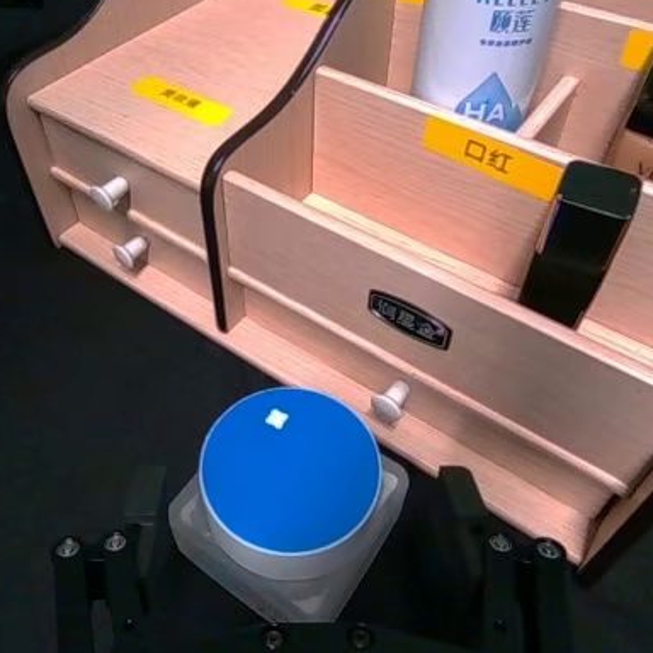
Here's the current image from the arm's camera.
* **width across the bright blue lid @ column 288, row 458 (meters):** 0.05
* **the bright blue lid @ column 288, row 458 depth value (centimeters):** 20
